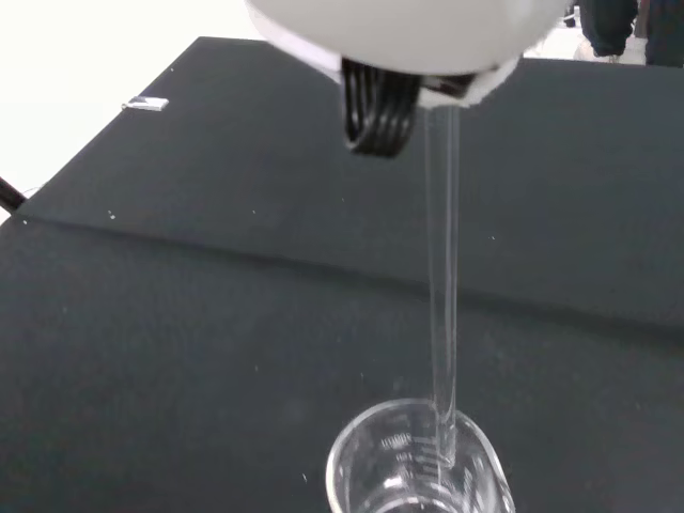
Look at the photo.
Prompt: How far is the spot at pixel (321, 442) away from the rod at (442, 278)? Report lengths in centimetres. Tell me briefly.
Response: The distance is about 15 cm.

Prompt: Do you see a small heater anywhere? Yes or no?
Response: no

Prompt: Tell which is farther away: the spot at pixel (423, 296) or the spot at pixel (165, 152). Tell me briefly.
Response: The spot at pixel (165, 152) is the farther one.

